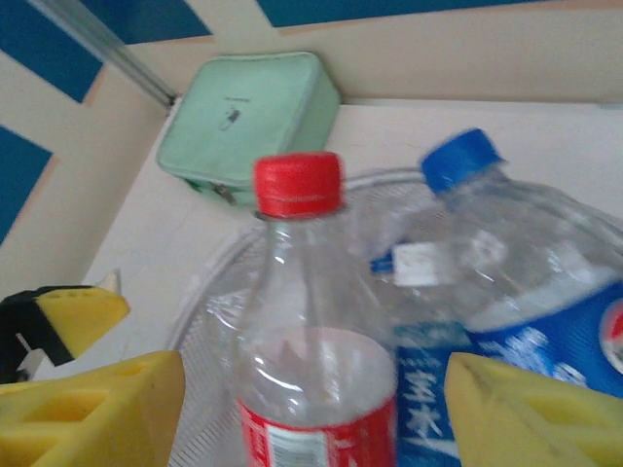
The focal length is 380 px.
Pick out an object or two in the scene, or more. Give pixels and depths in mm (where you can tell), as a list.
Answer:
- red-capped bottle (311, 332): 131 mm
- blue-capped bottle (531, 282)

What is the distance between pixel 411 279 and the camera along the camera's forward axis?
6.80 inches

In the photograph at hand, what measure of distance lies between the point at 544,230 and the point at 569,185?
0.322 meters

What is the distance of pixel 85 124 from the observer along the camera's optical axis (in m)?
0.750

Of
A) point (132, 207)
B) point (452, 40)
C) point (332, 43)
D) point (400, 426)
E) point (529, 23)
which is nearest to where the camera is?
point (400, 426)

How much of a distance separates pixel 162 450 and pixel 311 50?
576mm

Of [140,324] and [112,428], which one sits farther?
[140,324]

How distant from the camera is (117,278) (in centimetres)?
69.1

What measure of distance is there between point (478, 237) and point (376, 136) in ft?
1.367

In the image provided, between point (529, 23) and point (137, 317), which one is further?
point (137, 317)

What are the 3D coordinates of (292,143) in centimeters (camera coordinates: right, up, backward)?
(-2.3, 12.3, -52.1)

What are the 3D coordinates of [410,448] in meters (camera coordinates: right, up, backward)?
(0.043, -0.092, -0.162)

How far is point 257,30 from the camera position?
56.7cm

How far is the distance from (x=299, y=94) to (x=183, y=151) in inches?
8.18

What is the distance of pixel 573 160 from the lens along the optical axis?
0.428 m

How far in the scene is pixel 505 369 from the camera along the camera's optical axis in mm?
81

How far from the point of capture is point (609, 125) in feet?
1.398

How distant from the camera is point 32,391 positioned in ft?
0.229
